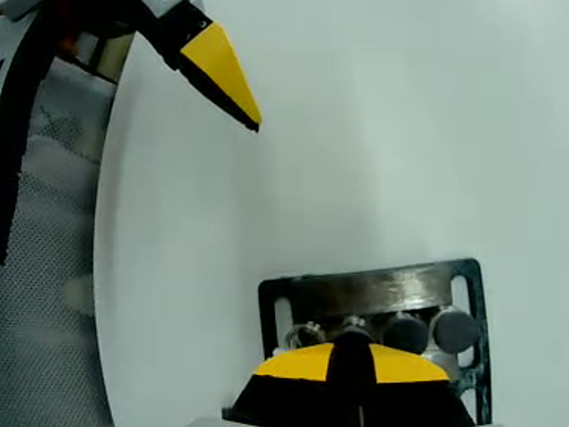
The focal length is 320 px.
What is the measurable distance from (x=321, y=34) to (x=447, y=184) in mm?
160

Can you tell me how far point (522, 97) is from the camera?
0.188 metres

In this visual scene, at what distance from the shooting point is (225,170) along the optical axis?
0.764 feet

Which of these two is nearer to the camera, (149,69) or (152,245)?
(152,245)

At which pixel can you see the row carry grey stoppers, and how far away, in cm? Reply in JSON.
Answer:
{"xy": [453, 331], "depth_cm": 11.7}

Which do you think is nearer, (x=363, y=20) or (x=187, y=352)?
(x=187, y=352)

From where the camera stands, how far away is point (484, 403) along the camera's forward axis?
5.88 inches

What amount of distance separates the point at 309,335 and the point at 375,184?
107 mm

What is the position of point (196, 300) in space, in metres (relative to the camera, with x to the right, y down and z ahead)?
(-0.063, 0.061, 0.217)

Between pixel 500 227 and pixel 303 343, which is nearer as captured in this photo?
pixel 303 343

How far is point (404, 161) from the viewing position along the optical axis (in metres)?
0.202

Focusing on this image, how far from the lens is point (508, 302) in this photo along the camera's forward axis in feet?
0.541

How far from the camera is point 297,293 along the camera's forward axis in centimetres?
15.8

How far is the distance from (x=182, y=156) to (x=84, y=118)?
0.441 feet

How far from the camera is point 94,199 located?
0.279 metres

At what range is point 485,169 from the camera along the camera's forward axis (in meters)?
0.186

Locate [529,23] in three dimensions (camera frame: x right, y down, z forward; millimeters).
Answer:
(218, -175, 197)

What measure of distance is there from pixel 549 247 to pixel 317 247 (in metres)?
0.159
